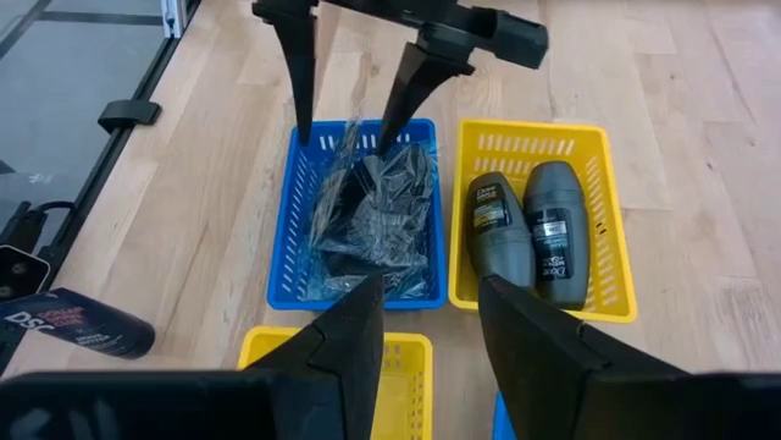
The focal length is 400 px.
In the photo, the yellow basket at 503,146 is found to the right of the gripper.
The blue basket at 310,158 lies roughly 9.7in from the fingertips.
The horizontal offset in the image from the tool tip to the dark bottle at 554,207 is 4.2in to the right.
Ignoring sideways offset, the yellow basket at 503,146 is ahead of the fingertips along the gripper's pointing direction by 9.0in.
